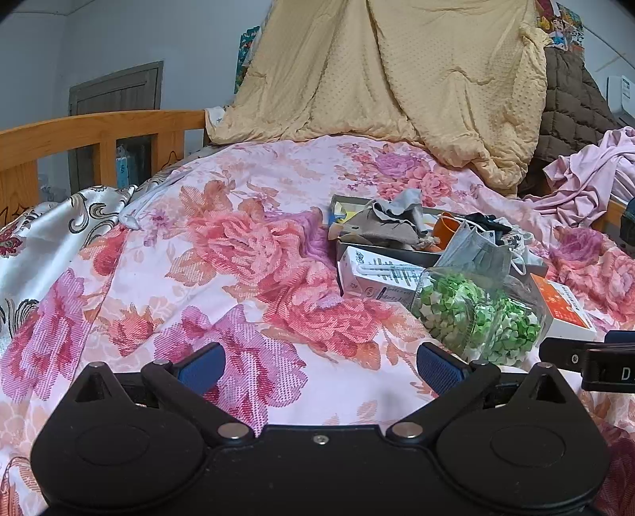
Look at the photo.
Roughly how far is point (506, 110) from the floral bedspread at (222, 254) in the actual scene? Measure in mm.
Around 1003 mm, point to point.
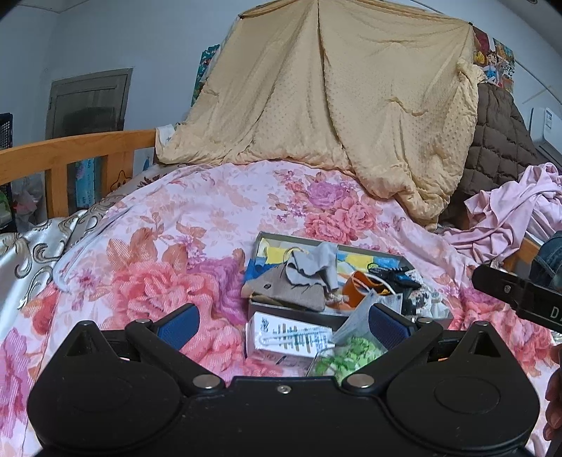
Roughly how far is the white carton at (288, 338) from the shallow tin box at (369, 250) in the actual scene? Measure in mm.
Around 361 mm, point to point.
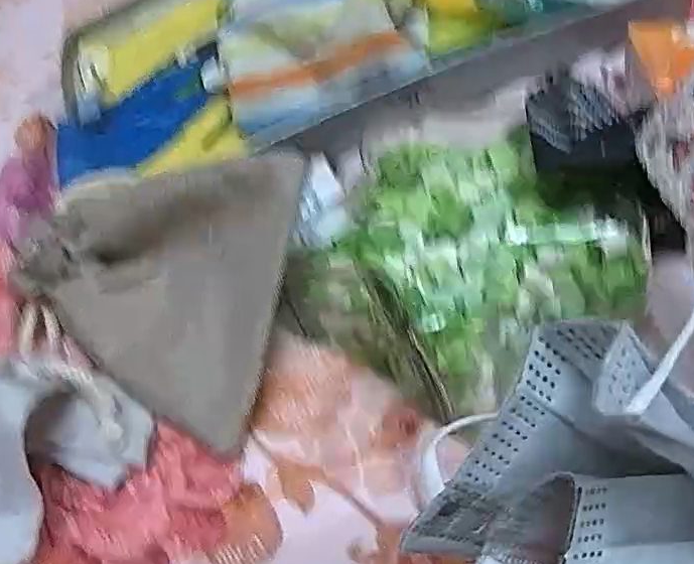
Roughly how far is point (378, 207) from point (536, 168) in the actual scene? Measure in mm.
Around 69 mm, point to point.
